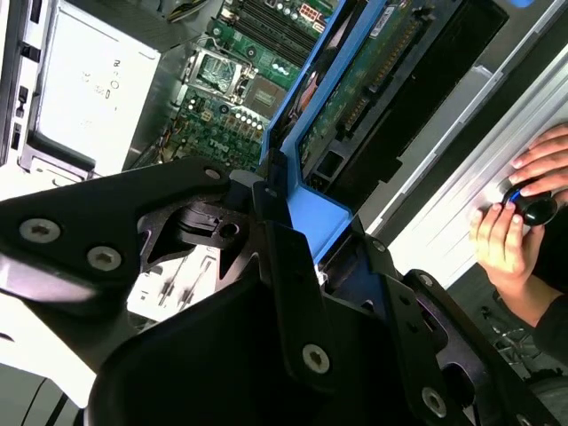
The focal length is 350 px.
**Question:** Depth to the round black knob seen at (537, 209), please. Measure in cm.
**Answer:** 46.9 centimeters

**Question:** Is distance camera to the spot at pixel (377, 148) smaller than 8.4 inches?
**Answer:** yes

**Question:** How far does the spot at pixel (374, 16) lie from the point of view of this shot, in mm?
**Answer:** 132 millimeters

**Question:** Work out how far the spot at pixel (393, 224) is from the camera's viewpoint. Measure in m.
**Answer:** 0.334 meters

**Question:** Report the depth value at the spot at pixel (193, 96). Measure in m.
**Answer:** 0.425 meters

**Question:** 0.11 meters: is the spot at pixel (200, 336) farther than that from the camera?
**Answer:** no

